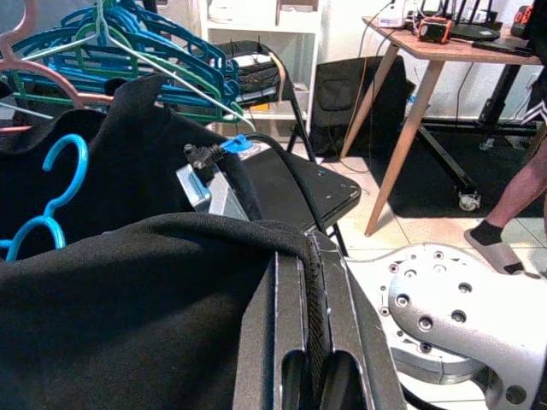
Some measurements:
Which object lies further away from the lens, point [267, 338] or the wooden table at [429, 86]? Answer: wooden table at [429, 86]
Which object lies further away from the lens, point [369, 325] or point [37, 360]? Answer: point [37, 360]
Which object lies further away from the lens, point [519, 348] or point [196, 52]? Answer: point [196, 52]
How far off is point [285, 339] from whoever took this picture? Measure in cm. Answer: 6.5
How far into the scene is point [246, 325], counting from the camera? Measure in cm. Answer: 7.0
